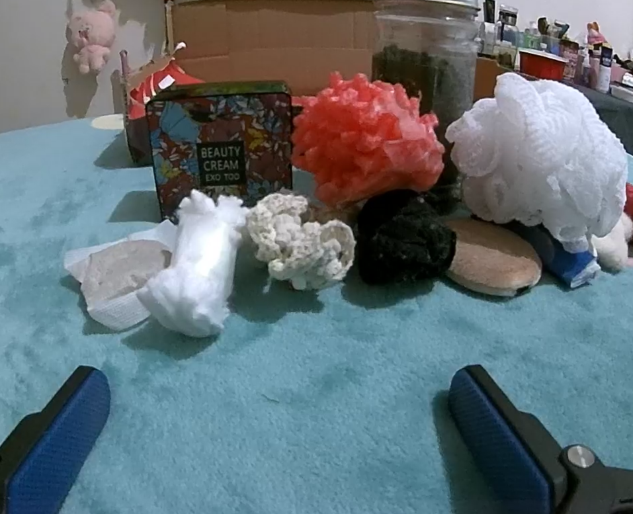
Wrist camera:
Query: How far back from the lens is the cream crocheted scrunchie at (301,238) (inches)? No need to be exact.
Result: The depth is 5 in.
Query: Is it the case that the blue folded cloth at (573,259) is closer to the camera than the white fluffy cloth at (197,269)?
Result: no
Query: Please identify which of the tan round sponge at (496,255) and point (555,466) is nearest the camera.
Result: Pretty sure it's point (555,466).
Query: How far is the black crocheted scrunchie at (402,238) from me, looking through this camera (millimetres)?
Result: Somewhere near 140 mm.
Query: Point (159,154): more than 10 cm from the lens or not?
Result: yes
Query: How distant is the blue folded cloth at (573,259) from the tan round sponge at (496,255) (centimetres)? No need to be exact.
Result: Roughly 4 cm.
